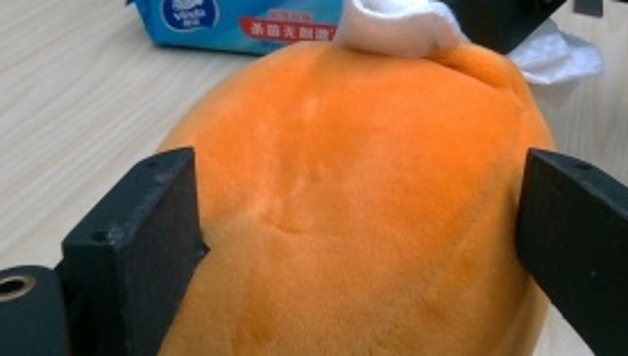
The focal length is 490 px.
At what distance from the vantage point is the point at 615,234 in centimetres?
7.0

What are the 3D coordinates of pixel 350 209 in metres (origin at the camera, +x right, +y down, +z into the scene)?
(0.006, 0.005, 0.087)

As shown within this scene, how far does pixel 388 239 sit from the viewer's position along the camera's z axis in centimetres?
8.9

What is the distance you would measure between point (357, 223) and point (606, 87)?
0.931 feet

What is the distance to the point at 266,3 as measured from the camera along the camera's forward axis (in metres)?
0.28

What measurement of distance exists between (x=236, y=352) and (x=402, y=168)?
44 millimetres

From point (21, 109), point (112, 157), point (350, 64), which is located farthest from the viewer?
point (21, 109)

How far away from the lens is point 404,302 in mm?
94

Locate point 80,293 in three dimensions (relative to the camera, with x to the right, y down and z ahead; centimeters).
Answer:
(-3.1, 1.5, 6.6)

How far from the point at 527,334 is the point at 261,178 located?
0.06m

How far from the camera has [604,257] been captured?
7.3 cm

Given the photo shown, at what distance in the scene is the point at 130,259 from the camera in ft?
0.22

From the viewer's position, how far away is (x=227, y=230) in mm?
92

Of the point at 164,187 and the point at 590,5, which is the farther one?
the point at 590,5

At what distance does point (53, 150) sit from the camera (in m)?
0.25

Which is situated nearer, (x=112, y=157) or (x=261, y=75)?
(x=261, y=75)

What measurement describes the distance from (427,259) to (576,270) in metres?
0.02

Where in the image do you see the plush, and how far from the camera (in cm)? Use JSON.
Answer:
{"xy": [357, 239], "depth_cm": 8.6}
